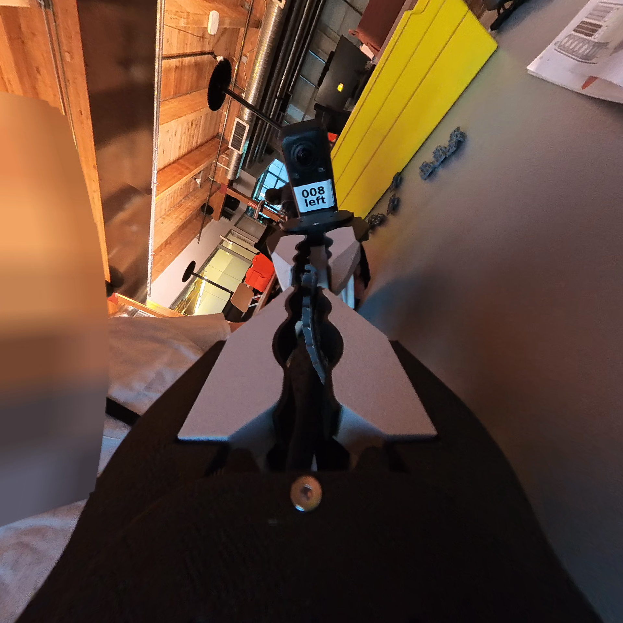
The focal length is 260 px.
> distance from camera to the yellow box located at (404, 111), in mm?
roughly 341 mm
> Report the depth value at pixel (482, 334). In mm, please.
roughly 138 mm
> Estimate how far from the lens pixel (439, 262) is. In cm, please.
roughly 20.2 cm
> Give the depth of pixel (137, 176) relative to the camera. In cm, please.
roughly 348.8 cm
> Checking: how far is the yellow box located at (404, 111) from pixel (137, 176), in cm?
roughly 427.8 cm
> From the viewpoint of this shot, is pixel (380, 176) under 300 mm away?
no
